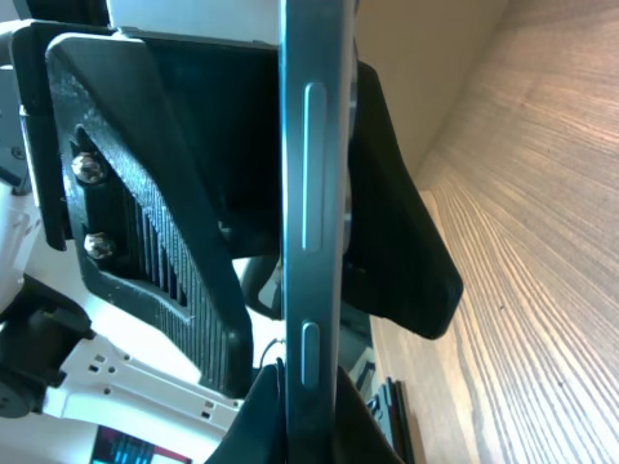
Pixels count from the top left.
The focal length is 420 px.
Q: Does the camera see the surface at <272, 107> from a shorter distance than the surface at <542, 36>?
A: Yes
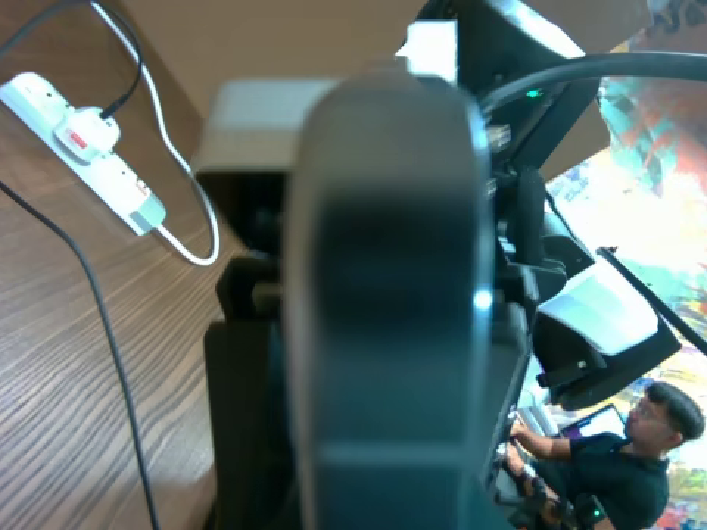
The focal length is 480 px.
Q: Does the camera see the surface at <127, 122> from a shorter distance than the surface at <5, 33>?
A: No
